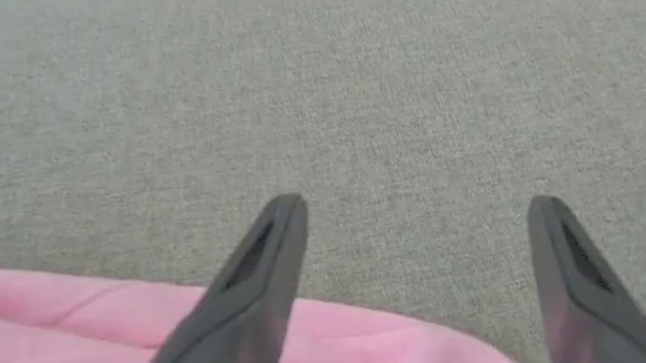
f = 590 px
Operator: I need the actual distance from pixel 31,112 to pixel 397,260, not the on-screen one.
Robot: Approximately 17.7 centimeters
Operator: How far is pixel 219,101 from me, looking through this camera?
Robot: Approximately 26.5 centimeters
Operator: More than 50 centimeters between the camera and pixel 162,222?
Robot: No
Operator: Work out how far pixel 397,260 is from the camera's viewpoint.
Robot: Approximately 20.7 centimeters
